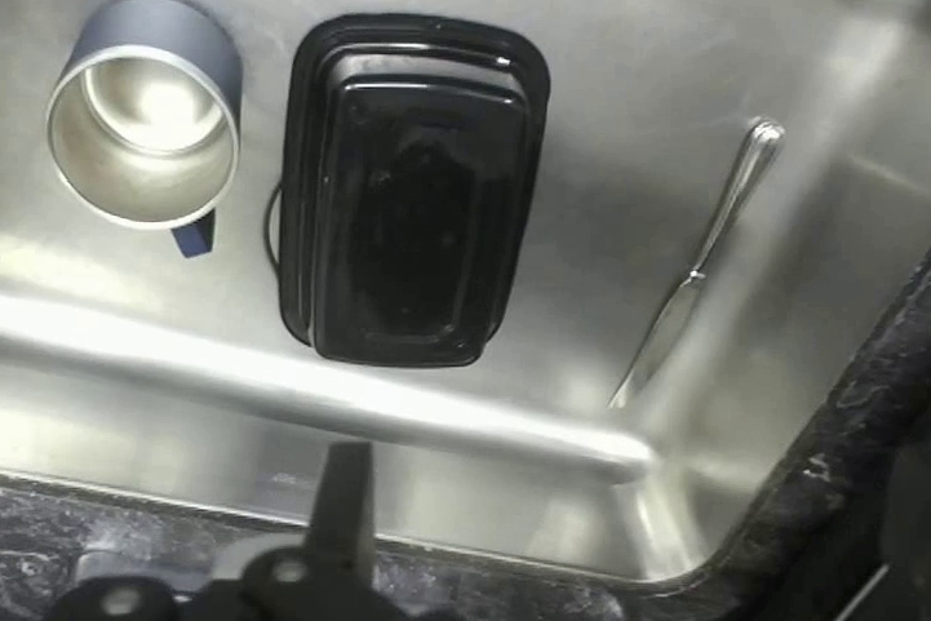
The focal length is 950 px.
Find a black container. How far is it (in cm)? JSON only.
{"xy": [417, 89], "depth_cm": 48.8}
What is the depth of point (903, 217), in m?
0.538
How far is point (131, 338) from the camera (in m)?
0.621
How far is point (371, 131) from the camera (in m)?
0.499
